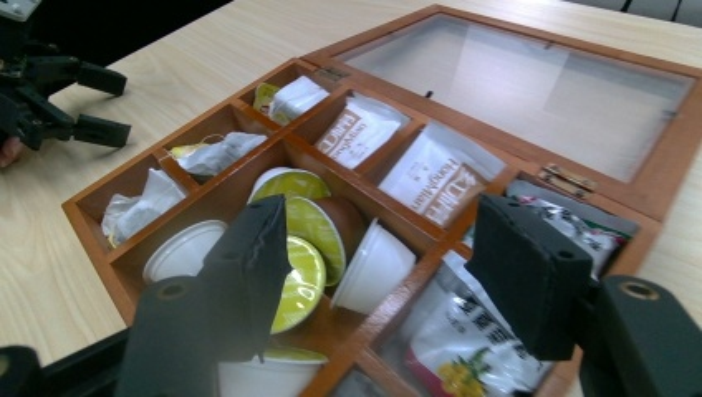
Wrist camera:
### For this image, determine the depth of the point at (384, 358). Answer in millimetres.
160 mm

### Estimate how far from the lens the yellow flower at (462, 376) is. Answer in millimetres.
139 mm

### delta depth the point at (524, 48) vs the point at (267, 172) (millimetres)?
95 mm

### Checking: how far is the point at (413, 224) from my camera right now (millimetres)?
176 mm

